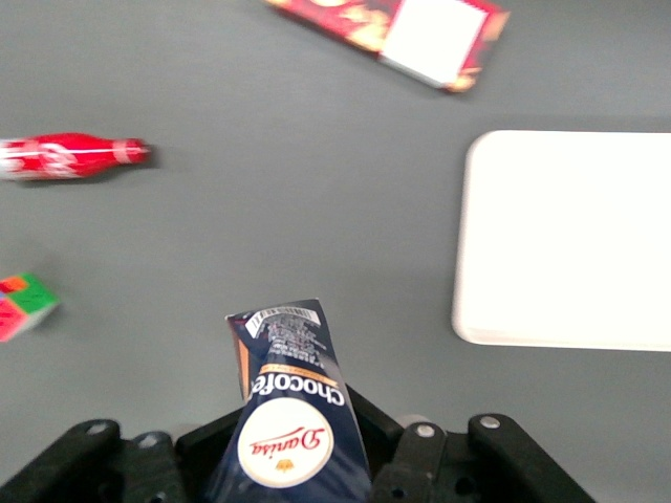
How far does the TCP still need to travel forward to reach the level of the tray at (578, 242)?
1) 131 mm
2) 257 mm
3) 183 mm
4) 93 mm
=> 2
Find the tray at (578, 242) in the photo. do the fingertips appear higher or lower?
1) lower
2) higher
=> 1
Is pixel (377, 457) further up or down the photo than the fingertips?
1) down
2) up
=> 1
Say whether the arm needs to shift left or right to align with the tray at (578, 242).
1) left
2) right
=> 2
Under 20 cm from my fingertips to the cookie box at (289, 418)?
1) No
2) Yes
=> 2
